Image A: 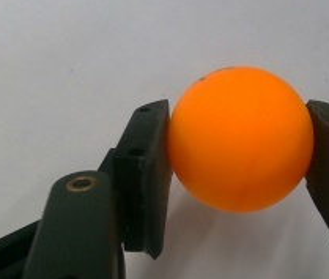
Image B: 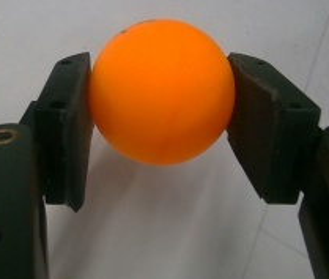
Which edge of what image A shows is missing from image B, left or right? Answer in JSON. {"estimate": "left"}
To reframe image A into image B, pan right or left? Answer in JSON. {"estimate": "right"}
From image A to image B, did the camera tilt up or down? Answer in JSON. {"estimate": "down"}
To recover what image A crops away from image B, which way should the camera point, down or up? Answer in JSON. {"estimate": "down"}
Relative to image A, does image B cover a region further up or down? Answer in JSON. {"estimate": "down"}
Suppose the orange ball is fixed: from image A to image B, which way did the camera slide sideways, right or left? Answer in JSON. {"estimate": "right"}
